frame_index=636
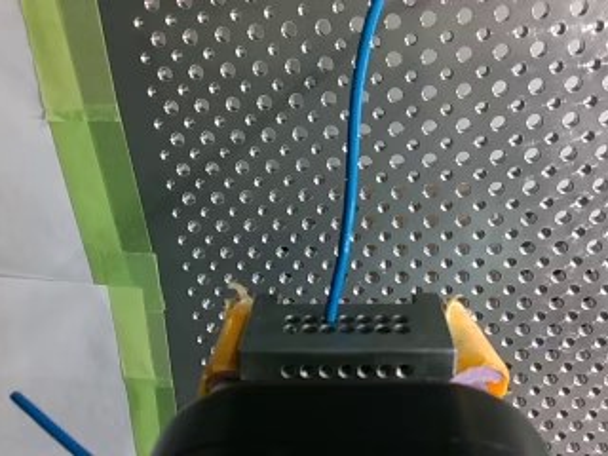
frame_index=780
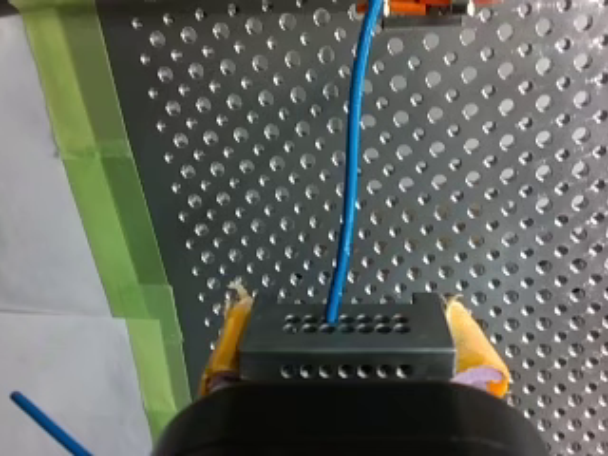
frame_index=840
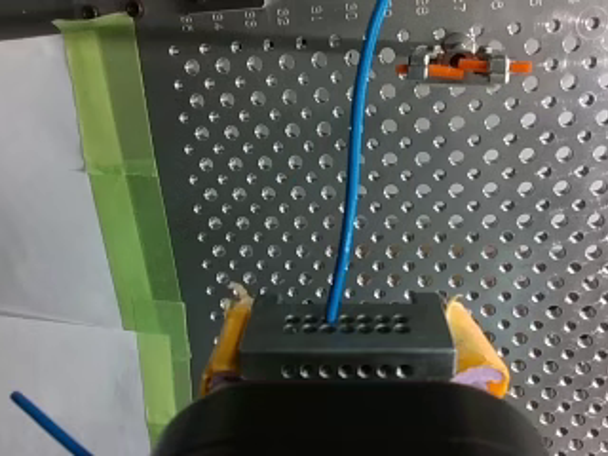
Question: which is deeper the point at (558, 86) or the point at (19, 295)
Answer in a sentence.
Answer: Depth comparison of the point at (558, 86) and the point at (19, 295): the farther is the point at (19, 295).

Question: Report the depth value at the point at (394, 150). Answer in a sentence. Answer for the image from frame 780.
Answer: The distance from the camera to the point at (394, 150) is 344 mm.

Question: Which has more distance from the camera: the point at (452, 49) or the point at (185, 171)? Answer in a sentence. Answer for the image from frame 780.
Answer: For the point at (185, 171) versus the point at (452, 49), the deeper object is the point at (185, 171).

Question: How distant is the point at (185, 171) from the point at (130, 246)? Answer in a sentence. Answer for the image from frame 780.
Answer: Going straight from the point at (130, 246) to the point at (185, 171) covers 71 mm.

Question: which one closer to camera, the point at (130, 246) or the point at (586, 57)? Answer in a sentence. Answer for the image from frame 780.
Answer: Weighing the point at (130, 246) against the point at (586, 57) for camera distance, the nearer is the point at (586, 57).

